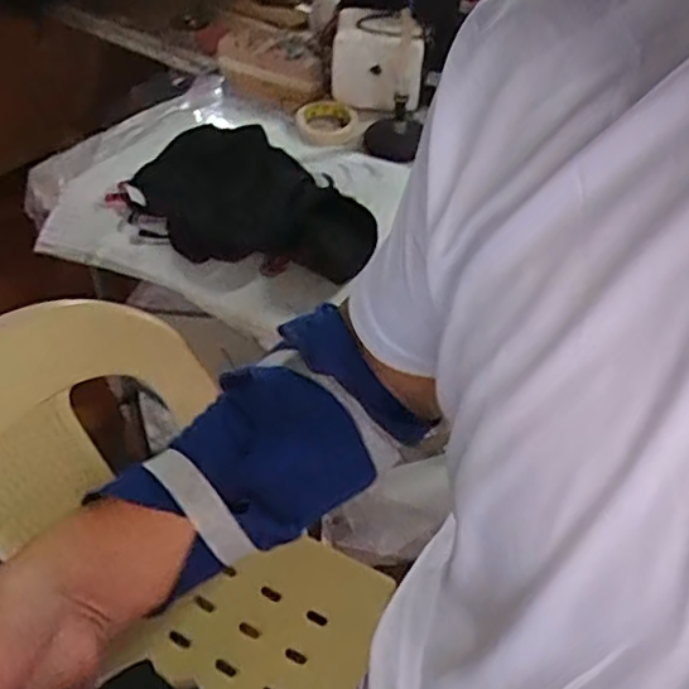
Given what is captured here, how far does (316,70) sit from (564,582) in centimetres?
116.3

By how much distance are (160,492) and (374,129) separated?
90.4 centimetres

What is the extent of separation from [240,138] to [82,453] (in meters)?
0.489

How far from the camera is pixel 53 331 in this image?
78.2cm

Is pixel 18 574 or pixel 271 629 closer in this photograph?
pixel 18 574

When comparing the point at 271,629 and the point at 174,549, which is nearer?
the point at 174,549

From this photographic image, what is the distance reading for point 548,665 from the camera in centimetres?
26.4

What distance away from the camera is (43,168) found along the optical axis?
1.080 meters

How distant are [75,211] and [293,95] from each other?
1.432 feet

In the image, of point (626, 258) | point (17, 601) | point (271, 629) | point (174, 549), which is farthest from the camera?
point (271, 629)

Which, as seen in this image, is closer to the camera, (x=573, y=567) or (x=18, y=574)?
(x=573, y=567)

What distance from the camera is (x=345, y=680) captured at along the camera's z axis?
88.3 cm

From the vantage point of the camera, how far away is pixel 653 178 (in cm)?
20.3

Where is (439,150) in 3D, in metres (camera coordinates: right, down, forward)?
(0.037, -0.074, 0.276)

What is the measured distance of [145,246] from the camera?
0.939 m

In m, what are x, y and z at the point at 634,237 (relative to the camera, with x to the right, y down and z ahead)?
(0.082, -0.030, 0.204)

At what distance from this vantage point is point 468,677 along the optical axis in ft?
1.027

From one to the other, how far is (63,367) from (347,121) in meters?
0.642

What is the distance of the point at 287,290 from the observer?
87.7 centimetres

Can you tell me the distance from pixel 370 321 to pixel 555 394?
169 mm

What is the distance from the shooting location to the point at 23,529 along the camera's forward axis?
0.790 meters

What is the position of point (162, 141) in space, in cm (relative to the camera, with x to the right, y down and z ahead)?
(-28.5, -31.7, 112.3)

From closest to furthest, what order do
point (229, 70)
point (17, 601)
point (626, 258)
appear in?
point (626, 258), point (17, 601), point (229, 70)
